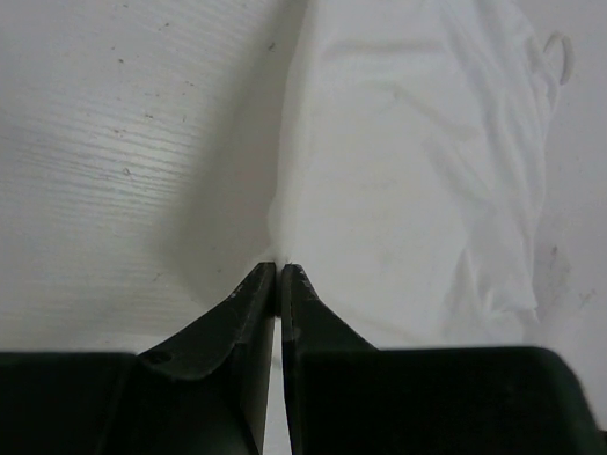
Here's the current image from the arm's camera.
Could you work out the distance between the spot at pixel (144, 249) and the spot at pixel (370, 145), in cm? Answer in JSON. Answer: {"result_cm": 15}
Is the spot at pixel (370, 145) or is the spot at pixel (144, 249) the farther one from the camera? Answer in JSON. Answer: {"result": "spot at pixel (370, 145)"}
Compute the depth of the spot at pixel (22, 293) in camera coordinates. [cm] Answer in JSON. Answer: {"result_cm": 16}
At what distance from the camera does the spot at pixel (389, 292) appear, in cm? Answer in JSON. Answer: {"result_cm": 28}
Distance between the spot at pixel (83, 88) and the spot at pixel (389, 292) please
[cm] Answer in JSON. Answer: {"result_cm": 20}
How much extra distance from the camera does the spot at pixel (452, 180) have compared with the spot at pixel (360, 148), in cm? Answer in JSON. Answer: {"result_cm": 6}
